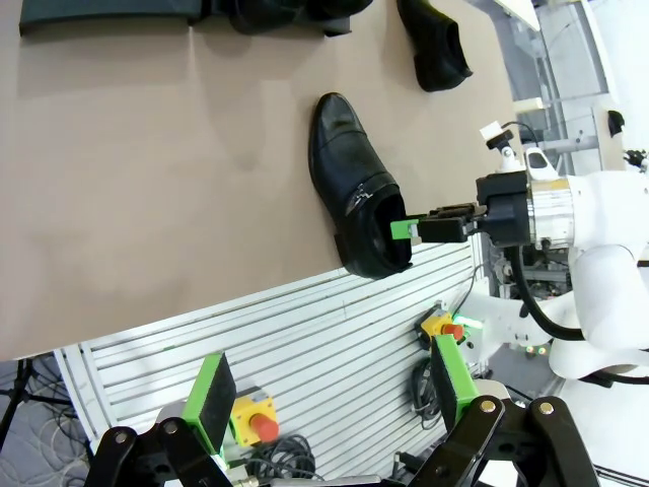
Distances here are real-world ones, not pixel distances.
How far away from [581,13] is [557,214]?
4.17 metres

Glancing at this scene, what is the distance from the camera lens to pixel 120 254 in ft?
1.20

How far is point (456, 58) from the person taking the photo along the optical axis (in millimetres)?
600

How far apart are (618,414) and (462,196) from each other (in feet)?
10.72

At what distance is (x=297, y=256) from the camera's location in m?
0.50

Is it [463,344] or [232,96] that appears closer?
[232,96]

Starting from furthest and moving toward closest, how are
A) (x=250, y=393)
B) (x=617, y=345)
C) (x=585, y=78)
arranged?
(x=585, y=78) > (x=250, y=393) > (x=617, y=345)

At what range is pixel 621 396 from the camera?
243.3 cm

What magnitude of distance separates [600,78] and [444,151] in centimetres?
361.9

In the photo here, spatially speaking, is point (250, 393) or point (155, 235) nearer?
point (155, 235)

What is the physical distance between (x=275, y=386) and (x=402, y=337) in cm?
33.7

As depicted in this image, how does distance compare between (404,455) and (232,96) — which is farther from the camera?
(404,455)

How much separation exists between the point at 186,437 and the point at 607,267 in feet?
1.46

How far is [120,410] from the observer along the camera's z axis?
47.5 centimetres

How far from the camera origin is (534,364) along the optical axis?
9.711 ft

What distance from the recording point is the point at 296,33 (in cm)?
49.0

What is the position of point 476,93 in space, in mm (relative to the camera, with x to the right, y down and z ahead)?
(357, -373, 784)

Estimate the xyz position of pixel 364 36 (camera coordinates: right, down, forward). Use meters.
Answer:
(0.065, -0.373, 0.570)

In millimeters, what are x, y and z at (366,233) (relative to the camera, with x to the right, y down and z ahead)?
(50, -20, 472)

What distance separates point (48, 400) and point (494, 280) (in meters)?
2.69

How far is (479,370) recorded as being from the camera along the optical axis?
100.8 cm

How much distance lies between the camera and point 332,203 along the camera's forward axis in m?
0.50

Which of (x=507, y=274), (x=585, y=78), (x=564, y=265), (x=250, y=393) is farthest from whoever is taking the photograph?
(x=585, y=78)
